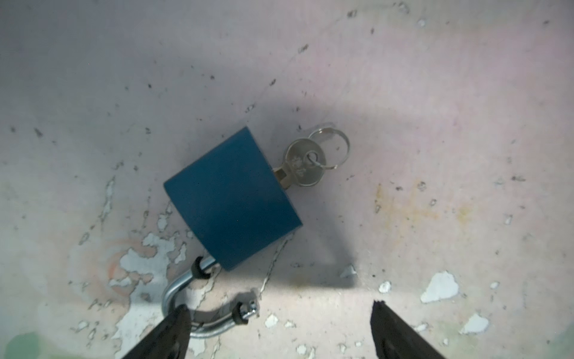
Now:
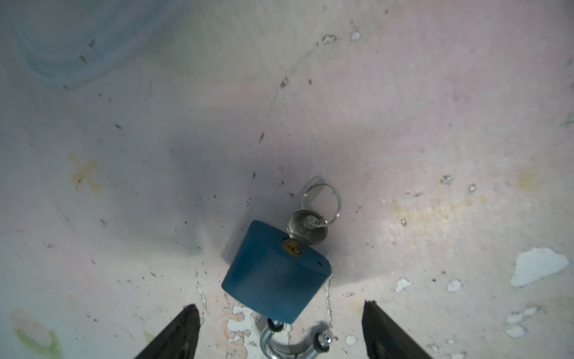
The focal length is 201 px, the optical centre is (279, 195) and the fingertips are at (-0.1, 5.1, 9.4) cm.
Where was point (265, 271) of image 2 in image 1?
[240, 187]
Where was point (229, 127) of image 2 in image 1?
[276, 13]
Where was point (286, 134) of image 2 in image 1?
[328, 62]
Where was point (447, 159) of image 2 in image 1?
[429, 168]
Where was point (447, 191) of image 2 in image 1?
[417, 196]
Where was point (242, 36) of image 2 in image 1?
out of view
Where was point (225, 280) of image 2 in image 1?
[174, 178]
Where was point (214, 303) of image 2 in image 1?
[121, 219]
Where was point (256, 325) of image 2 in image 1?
[167, 270]
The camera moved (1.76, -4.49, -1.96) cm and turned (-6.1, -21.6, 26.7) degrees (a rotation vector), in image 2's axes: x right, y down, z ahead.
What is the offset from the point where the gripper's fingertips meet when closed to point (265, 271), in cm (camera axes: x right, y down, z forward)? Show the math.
Same point in image 1: (240, 187)
Lens distortion: small
With the camera's turn undone = (240, 187) rotated by (6.1, 21.6, -26.7) degrees = (310, 167)
Disparity in y = 167 - 271 = -104 px
Pixels from centre = 167 - 195 = -28 px
Depth = (focal length * move down - pixels from centre * move ahead) / disparity = (201 * (-4.49) - (-28) * (-1.96)) / (-104) = (-902.49 - 54.88) / (-104) = -957.37 / (-104) = 9.2 cm
Right of the camera ≈ -0.6 cm
Down from the camera ≈ 3.2 cm
Offset = (right, down, depth) - fingertips = (-0.6, 3.2, 9.2) - (-0.1, 5.1, 9.4) = (-0.5, -1.9, -0.2) cm
Between the fingers? maybe
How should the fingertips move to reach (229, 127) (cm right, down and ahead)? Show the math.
Same point in image 1: (276, 13)
Lens distortion: small
With the camera's turn undone = (276, 13) rotated by (6.1, 21.6, -26.7) degrees = (258, -21)
Disparity in y = -21 - 127 = -148 px
Pixels from centre = -21 - 195 = -216 px
Depth = (focal length * move down - pixels from centre * move ahead) / disparity = (201 * (-4.49) - (-216) * (-1.96)) / (-148) = (-902.49 - 423.36) / (-148) = -1325.85 / (-148) = 9.0 cm
Right of the camera ≈ -2.2 cm
Down from the camera ≈ -2.8 cm
Offset = (right, down, depth) - fingertips = (-2.2, -2.8, 9.0) - (-0.1, 5.1, 9.4) = (-2.1, -7.9, -0.4) cm
Between the fingers? no
